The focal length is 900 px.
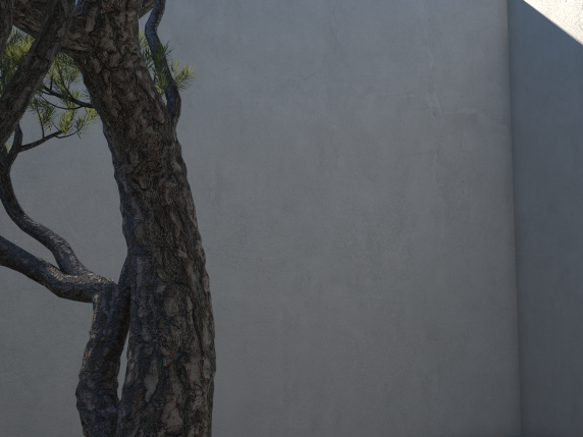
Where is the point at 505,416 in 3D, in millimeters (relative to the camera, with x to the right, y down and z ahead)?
(1280, 1186, 5302)

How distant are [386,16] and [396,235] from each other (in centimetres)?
125

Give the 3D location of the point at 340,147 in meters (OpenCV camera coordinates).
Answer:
(0.27, -0.39, 4.97)

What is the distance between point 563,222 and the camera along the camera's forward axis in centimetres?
506

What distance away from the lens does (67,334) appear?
425 centimetres

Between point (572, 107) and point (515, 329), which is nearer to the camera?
point (572, 107)

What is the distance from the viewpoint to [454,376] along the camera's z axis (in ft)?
17.0

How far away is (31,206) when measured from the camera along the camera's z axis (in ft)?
13.9

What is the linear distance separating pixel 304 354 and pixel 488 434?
1.32 meters

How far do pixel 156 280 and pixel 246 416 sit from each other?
3.27 metres

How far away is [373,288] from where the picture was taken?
4980 mm

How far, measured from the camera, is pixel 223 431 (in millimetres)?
4534

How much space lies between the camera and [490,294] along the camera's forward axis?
5.33 m

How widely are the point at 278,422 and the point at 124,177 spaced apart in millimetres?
3366

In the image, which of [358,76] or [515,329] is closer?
[358,76]

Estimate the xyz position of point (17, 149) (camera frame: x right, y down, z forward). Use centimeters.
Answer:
(-56, -14, 191)

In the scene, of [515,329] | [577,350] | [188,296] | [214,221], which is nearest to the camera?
[188,296]

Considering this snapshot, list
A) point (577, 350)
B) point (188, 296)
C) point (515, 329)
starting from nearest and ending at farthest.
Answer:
point (188, 296)
point (577, 350)
point (515, 329)

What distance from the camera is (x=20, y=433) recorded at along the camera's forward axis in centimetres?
412

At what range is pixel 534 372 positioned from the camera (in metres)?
5.25

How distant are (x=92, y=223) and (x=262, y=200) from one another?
890 mm

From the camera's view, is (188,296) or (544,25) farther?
(544,25)

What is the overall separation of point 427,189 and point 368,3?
1107mm
